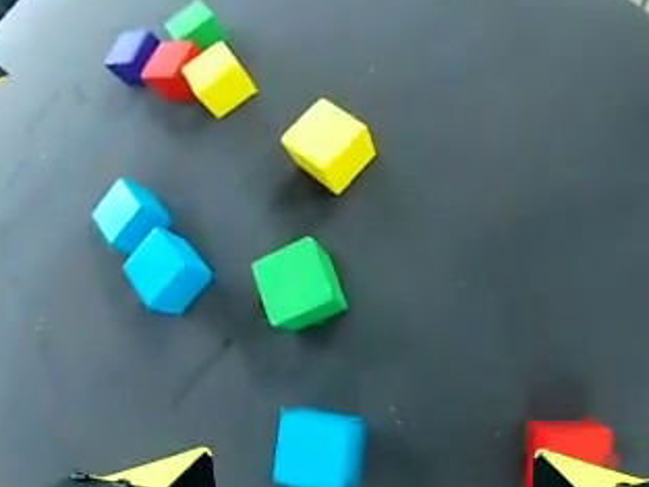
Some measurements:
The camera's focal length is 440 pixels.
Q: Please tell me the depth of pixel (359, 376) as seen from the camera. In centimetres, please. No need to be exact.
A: 19 cm, roughly.
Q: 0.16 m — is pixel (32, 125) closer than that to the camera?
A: No.
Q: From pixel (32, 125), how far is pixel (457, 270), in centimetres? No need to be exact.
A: It comes to 39 cm.
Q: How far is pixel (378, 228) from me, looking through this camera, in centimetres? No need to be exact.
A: That's 21 cm.
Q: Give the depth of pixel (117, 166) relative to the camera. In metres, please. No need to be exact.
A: Roughly 0.28 m from the viewpoint.
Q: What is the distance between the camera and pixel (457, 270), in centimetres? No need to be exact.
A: I'd say 20 cm.
